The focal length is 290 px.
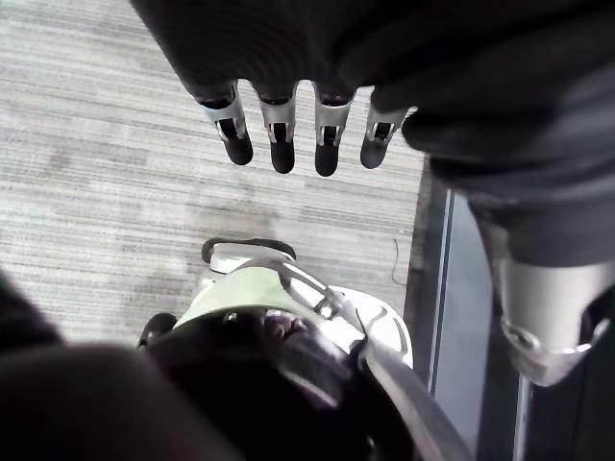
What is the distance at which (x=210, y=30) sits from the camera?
6.6 centimetres

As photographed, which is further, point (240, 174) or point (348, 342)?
point (240, 174)

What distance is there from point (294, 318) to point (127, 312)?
1.752 ft

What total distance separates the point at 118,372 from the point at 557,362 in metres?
0.12

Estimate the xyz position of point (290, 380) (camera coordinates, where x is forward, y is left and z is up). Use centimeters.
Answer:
(12.7, 1.2, -6.1)

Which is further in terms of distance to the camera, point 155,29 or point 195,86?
point 195,86

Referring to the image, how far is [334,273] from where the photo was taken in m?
0.61

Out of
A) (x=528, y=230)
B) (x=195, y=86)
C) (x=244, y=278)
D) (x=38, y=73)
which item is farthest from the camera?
(x=38, y=73)

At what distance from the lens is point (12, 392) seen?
0.219 ft

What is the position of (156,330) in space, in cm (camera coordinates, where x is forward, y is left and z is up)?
(49.7, 27.4, -15.4)

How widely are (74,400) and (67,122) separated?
673 millimetres

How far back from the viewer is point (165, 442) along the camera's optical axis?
0.07 m

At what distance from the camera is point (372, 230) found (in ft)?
2.05

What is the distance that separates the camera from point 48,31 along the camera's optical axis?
53.6 cm

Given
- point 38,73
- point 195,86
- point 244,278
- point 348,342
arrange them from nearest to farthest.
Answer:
point 195,86
point 348,342
point 244,278
point 38,73

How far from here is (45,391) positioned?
0.07 meters

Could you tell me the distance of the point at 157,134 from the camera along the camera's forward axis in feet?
1.85

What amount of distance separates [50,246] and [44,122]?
22.9 cm

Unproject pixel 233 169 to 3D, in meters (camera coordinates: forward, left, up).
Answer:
(0.583, 0.166, 0.141)

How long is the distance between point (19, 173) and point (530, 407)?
102.4 cm

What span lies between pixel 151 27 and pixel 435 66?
6.5 centimetres

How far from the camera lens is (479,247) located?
0.52 metres

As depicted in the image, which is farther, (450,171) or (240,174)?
(240,174)
